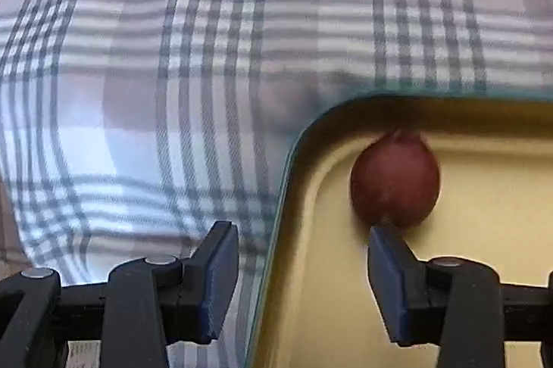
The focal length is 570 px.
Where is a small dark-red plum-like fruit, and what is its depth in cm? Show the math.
Pixel: (395, 179)
Edges: (350, 176), (440, 182)
Span in pixels = √((440 − 350)² + (182 − 176)²) = 90 px
Physical span ≈ 3.5 cm
Depth = focal length × physical span ÷ span in pixels = 570 × 3.5 ÷ 90 = 22.2 cm
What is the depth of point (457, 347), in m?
0.073
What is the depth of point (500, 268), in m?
0.216
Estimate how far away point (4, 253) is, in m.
0.361
